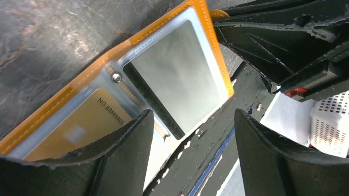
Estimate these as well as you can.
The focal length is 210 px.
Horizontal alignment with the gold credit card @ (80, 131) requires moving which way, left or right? left
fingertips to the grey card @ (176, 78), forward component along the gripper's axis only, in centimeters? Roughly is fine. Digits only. 2
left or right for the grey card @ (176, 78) left
